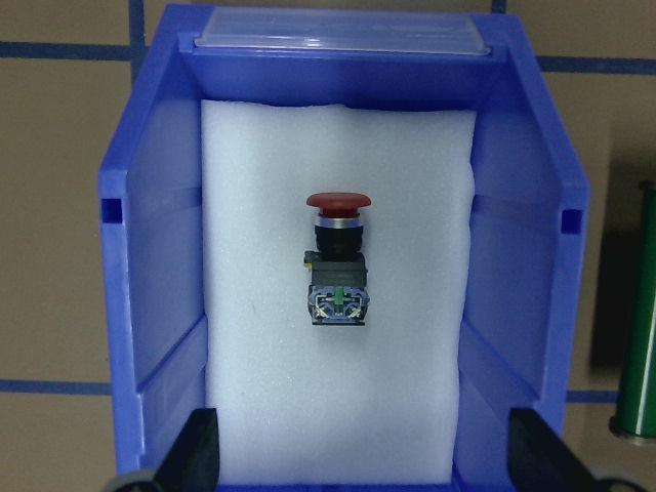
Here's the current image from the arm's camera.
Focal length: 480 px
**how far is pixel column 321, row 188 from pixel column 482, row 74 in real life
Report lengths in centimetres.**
about 11.3 cm

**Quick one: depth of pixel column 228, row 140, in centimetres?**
about 29.4 cm

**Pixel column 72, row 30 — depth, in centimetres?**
about 31.1 cm

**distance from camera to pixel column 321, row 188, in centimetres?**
about 30.0 cm

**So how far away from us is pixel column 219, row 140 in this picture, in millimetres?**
about 294 mm

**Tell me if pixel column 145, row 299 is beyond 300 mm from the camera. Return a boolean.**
false

